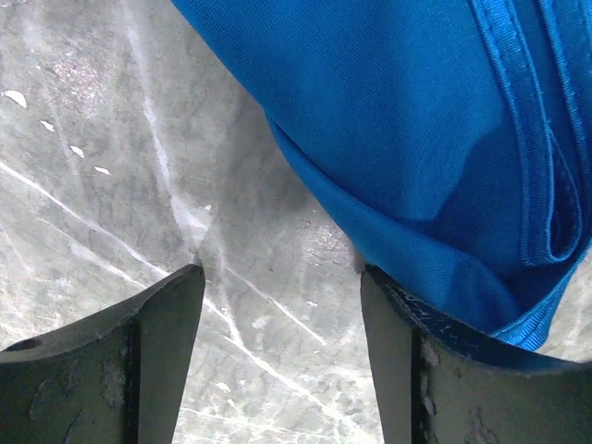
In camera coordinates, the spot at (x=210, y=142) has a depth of 0.124 m.
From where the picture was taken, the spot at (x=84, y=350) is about 0.071 m away.
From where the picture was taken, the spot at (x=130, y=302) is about 0.104 m away.
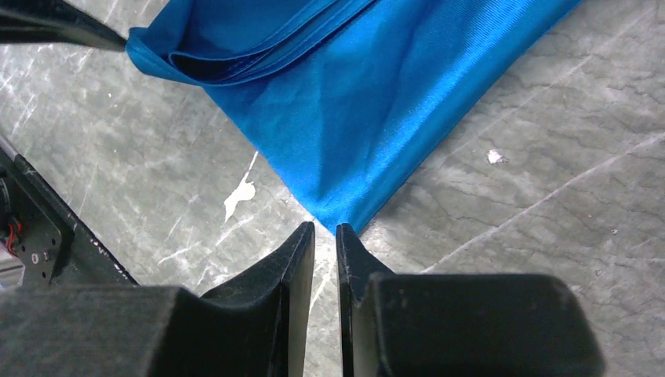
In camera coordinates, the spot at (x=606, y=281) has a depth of 0.141 m.
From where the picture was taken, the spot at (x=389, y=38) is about 0.162 m away.
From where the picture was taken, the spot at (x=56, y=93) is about 0.303 m away.
